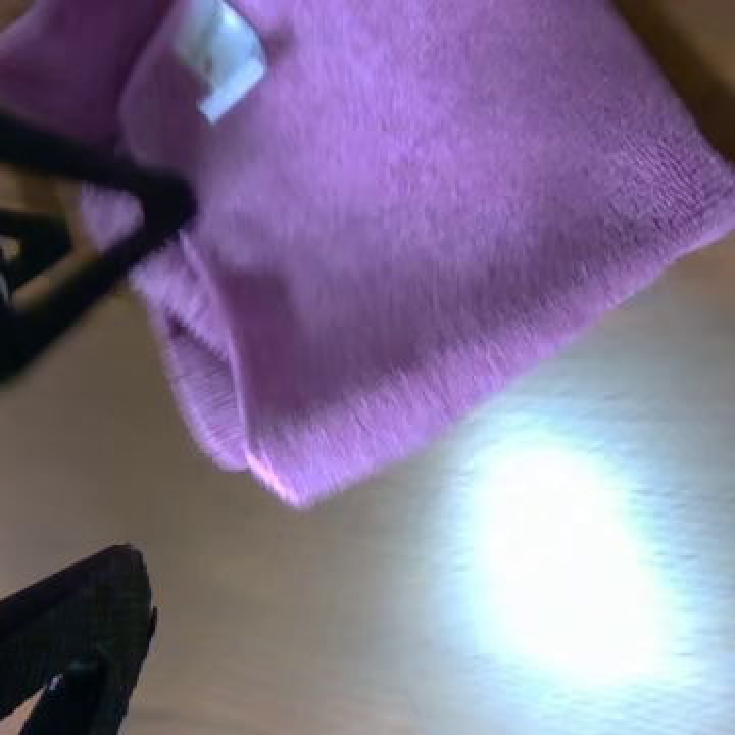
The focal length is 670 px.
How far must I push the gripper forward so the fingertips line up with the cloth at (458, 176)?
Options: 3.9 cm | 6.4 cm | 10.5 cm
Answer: 10.5 cm
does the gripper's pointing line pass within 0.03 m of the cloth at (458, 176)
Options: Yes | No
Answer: No
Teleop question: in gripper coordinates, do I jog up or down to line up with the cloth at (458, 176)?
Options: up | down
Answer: up
